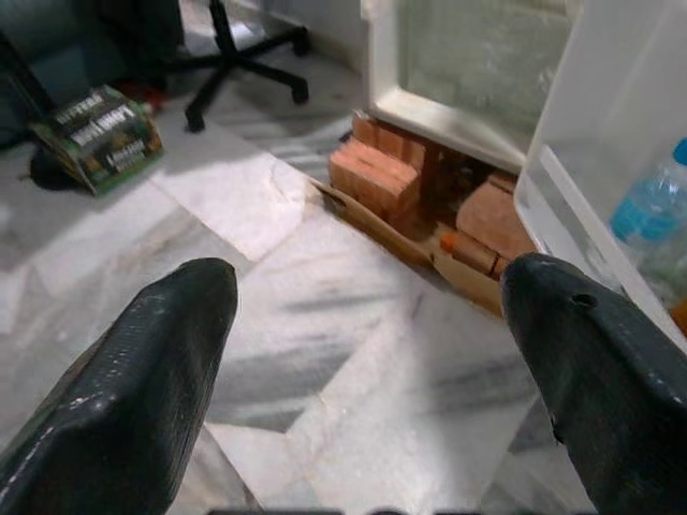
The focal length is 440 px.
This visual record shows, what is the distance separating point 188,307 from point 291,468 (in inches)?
29.88

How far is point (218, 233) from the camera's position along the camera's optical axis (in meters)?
1.068

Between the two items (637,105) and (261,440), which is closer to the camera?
(637,105)

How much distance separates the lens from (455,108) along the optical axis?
0.902m

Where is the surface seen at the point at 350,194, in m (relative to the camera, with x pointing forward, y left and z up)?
(1.031, -0.010, 0.149)

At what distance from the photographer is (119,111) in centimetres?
115.1

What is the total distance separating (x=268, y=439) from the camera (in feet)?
2.538

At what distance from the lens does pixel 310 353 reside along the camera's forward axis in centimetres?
86.4

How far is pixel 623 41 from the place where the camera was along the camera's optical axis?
1.455 ft

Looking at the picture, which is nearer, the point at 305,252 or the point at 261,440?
the point at 261,440

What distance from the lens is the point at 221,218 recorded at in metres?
1.097

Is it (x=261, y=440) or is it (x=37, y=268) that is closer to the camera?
(x=261, y=440)

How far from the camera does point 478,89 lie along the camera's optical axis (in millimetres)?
855

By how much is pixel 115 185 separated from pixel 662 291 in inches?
48.86

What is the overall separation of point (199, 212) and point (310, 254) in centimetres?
33.4

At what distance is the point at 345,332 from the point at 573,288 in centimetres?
82.2

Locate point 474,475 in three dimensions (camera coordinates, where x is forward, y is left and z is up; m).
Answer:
(0.712, -0.212, -0.359)

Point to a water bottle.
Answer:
[648, 209]
